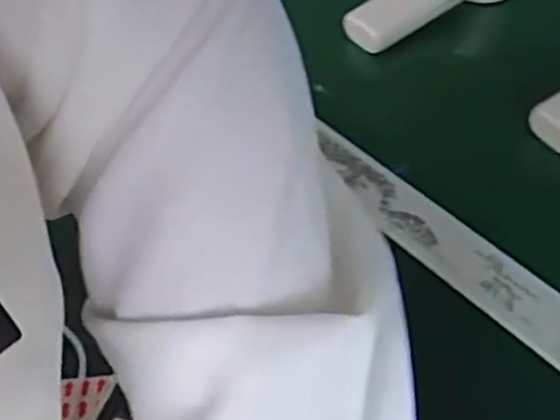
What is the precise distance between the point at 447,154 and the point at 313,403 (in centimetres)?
54.4

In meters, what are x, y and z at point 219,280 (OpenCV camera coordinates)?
(-0.017, 0.020, 0.200)

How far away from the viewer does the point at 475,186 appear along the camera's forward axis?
28.28 inches

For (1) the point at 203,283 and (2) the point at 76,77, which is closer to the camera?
(2) the point at 76,77

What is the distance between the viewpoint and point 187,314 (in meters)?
0.198

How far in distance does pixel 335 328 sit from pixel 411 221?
0.274 meters

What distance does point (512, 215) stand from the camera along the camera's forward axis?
721mm

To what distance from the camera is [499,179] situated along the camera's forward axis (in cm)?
70.6

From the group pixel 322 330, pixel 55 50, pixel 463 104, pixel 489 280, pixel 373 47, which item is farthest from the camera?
pixel 463 104

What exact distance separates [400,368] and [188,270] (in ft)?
0.219

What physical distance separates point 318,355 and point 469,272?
0.258 m

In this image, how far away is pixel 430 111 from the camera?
675mm

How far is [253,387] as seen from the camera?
0.631 feet

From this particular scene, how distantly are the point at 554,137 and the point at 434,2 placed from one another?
157mm

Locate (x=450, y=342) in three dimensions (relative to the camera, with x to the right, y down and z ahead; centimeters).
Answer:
(15.0, 11.7, 64.0)

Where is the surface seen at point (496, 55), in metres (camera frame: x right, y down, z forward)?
(0.197, -0.141, 0.646)

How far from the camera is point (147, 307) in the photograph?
0.671 ft

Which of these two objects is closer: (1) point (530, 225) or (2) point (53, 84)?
(2) point (53, 84)

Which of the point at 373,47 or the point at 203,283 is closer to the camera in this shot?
the point at 203,283

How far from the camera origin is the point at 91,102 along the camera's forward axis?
185mm

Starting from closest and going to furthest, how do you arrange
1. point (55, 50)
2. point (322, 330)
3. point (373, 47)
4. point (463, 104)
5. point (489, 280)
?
point (55, 50)
point (322, 330)
point (489, 280)
point (373, 47)
point (463, 104)

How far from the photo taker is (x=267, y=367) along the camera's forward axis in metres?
0.192

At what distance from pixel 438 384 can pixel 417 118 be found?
248mm
